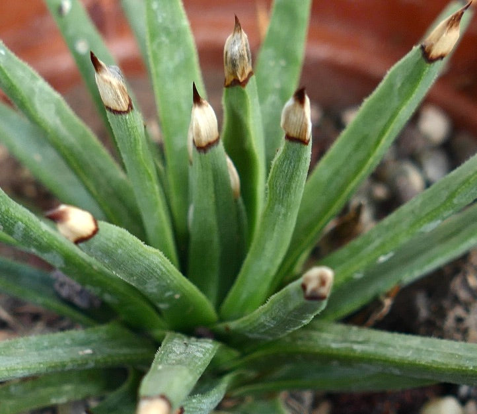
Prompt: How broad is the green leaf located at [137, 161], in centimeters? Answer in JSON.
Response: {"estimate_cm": 0.6}

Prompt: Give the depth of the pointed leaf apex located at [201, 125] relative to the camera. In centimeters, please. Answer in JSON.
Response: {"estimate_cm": 16.5}

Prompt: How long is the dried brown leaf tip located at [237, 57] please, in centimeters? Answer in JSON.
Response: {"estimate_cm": 1.4}

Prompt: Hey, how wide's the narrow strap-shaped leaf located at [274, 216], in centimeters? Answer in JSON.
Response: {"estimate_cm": 0.7}

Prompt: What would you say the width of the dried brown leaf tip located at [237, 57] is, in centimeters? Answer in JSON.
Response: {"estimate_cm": 0.6}

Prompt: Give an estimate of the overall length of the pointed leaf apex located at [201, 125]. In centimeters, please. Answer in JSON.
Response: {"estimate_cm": 1.3}

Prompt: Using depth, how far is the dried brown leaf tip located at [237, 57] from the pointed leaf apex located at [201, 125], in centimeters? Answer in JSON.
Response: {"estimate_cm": 1.7}

